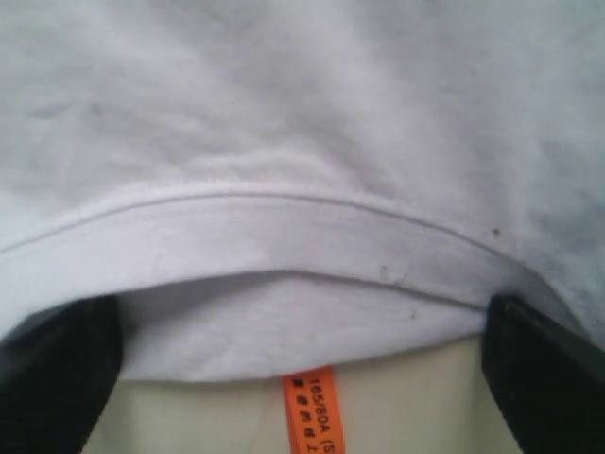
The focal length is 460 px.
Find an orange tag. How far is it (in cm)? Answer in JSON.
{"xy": [314, 416], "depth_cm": 11.9}
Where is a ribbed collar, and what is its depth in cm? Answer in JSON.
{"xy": [285, 237], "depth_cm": 9.9}
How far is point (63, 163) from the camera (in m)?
0.100
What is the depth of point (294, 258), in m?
0.099
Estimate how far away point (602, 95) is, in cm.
10.3
